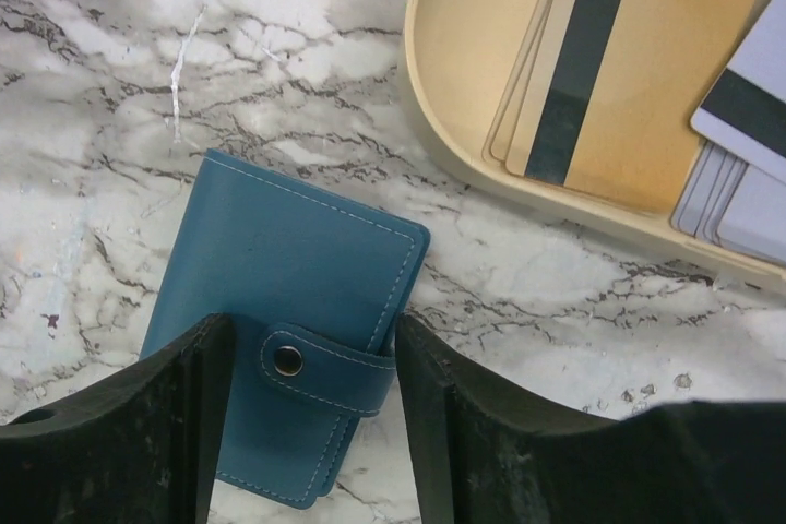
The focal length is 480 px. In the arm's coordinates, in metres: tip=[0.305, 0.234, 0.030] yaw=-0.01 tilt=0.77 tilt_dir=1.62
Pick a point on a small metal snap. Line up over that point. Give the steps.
Small metal snap: at (289, 360)
Going straight down, the gripper lands at: (312, 324)
Error right in the image ≈ -0.007 m
Error up in the image ≈ -0.010 m
Image right, in the arm's axes = (cos(yaw), sin(yaw)) = (cos(-0.01), sin(-0.01)) = (1.000, -0.010)
Image up, in the arm's axes = (-sin(yaw), cos(yaw)) = (0.010, 1.000)
Move = error right * image right + error up * image up = -0.007 * (1.000, -0.010) + (-0.010) * (0.010, 1.000) = (-0.007, -0.010) m
Target = tip + move = (0.305, 0.234) + (-0.007, -0.010) = (0.298, 0.224) m
Length of the move = sqrt((-0.007)^2 + (-0.010)^2) = 0.012 m
Lined up already (within 0.02 m)? 0.012 < 0.02, so yes
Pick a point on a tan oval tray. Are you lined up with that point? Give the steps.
Tan oval tray: at (450, 93)
Going straight down, the gripper lands at: (312, 324)
Error right in the image ≈ 0.043 m
Error up in the image ≈ 0.071 m
Image right, in the arm's axes = (cos(yaw), sin(yaw)) = (cos(-0.01), sin(-0.01)) = (1.000, -0.010)
Image up, in the arm's axes = (-sin(yaw), cos(yaw)) = (0.010, 1.000)
Move = error right * image right + error up * image up = 0.043 * (1.000, -0.010) + 0.071 * (0.010, 1.000) = (0.044, 0.071) m
Target = tip + move = (0.305, 0.234) + (0.044, 0.071) = (0.349, 0.305) m
Length of the move = sqrt(0.044^2 + 0.071^2) = 0.084 m
Lined up (within 0.02 m)? 0.084 >= 0.02, so no
